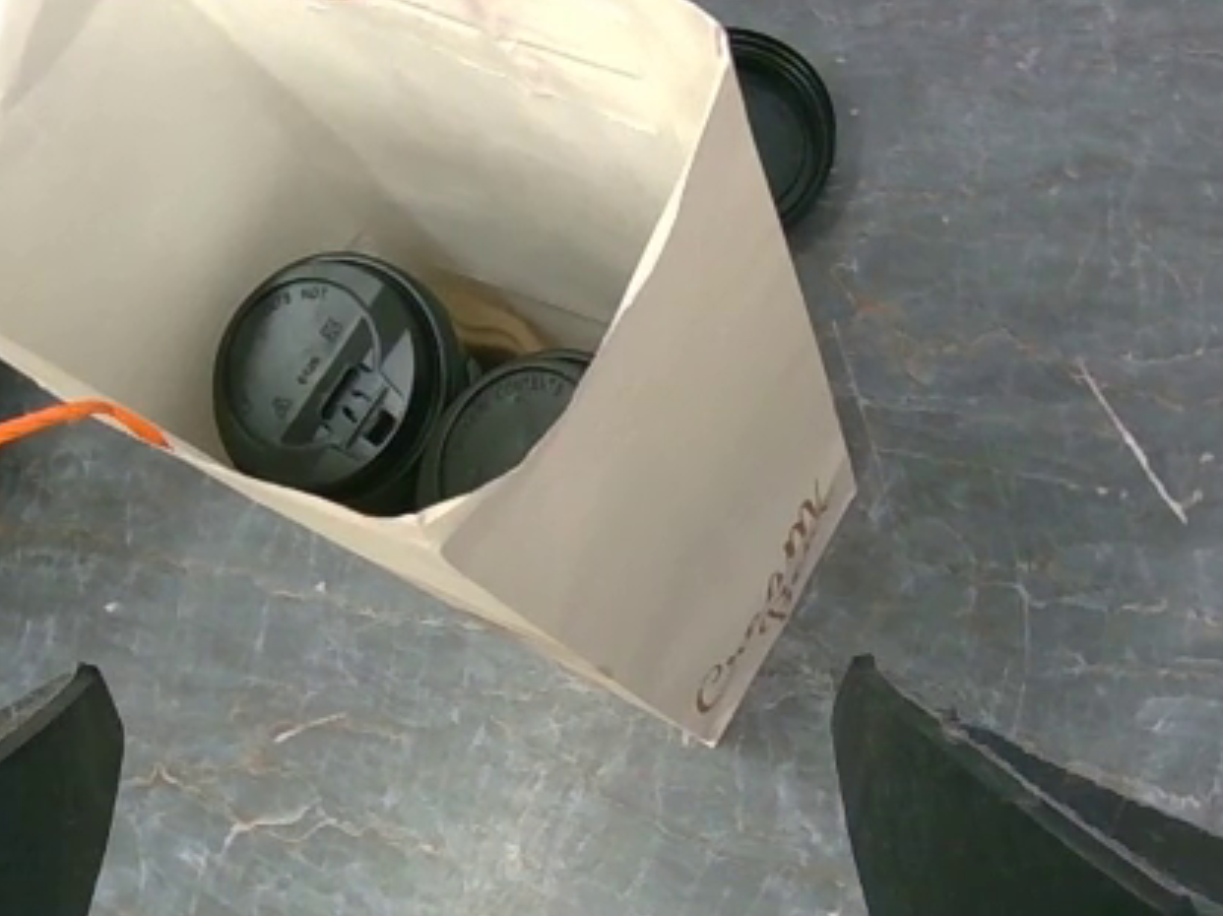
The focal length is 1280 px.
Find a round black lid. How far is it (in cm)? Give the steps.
Location: (506, 409)
Endpoints: (419, 499), (565, 353)
Size in pixels = √((565 - 419)² + (499 - 353)²) = 206 px
Actual size ≈ 6.5 cm
Depth = focal length · actual size / size in pixels = 1280 · 6.5 / 206 = 40.4 cm
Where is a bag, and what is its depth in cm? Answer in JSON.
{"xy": [131, 122], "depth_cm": 38.6}
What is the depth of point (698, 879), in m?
0.459
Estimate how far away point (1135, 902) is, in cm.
8.1
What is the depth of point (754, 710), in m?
0.467
